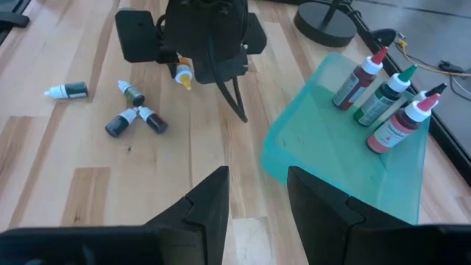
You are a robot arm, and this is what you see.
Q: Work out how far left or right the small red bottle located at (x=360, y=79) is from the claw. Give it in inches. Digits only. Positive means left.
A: -7.4
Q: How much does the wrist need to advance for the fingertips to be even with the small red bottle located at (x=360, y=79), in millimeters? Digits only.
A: 288
